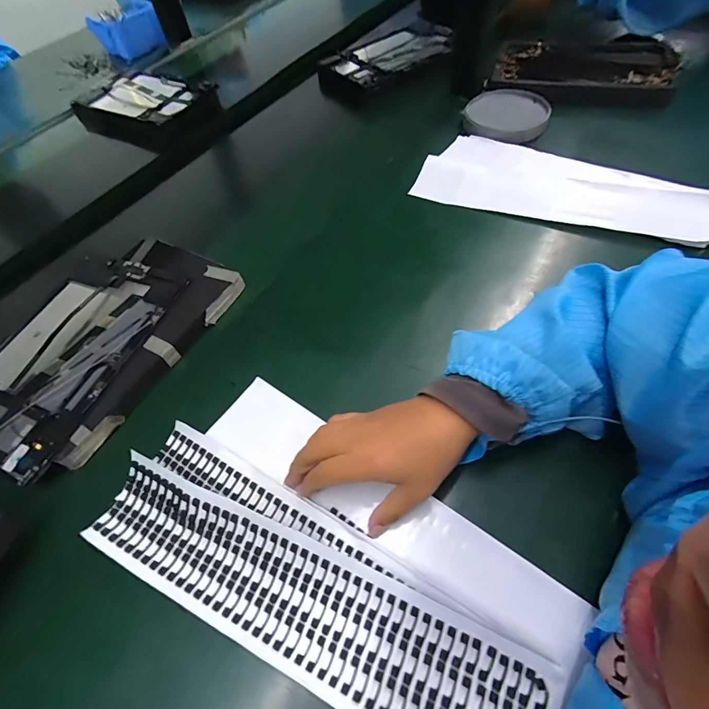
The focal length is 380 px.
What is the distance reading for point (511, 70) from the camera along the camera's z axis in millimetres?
603

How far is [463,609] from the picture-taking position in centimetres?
24.0

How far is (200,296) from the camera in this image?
404 mm

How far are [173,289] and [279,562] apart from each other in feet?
0.97

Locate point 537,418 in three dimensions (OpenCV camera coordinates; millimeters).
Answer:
(127, 45, 265)

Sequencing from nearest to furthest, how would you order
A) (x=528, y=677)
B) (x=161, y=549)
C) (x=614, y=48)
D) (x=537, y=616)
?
(x=528, y=677)
(x=537, y=616)
(x=161, y=549)
(x=614, y=48)

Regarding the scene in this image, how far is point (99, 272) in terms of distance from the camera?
434 millimetres

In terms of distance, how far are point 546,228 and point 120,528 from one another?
1.648 feet

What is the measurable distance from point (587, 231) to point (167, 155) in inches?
26.15

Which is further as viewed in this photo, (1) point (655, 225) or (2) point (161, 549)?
(1) point (655, 225)

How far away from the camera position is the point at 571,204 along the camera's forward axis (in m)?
0.45

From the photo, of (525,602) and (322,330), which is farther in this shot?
(322,330)

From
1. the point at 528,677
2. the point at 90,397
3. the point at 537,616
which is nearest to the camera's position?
the point at 528,677

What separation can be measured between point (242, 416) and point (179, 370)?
92 millimetres

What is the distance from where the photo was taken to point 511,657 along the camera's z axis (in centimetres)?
22.4

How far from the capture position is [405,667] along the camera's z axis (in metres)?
0.23

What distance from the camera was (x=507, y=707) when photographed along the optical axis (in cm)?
21.7

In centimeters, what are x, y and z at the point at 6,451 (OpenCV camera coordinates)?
(-29.8, 8.3, 31.9)

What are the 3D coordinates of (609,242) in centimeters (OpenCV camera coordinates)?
(27.4, -12.0, 41.5)

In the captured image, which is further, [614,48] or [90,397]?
[614,48]

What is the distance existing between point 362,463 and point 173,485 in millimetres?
147

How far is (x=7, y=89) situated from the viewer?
3.337 ft

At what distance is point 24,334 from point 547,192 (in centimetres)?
60.7
